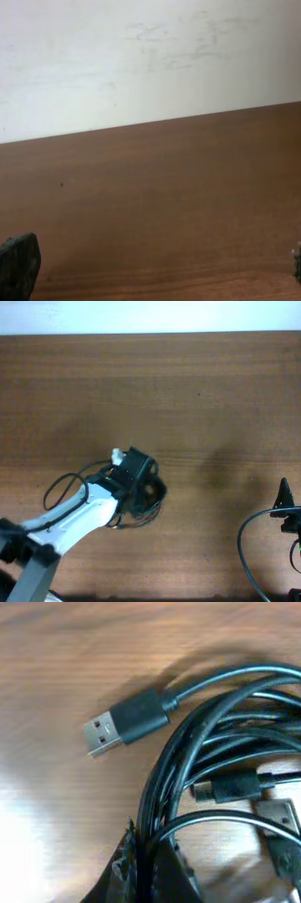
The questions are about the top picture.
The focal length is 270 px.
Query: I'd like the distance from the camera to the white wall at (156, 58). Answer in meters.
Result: About 0.559 m.
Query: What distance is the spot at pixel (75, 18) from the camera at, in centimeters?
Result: Looks like 52.8 cm.
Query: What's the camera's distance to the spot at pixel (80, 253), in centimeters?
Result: About 32.6 cm.
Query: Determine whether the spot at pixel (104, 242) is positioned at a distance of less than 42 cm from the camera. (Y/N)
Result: Y
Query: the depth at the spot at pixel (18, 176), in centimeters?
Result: I'd estimate 51.2 cm.
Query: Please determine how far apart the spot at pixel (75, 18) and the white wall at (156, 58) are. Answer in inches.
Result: Roughly 6.8 in.
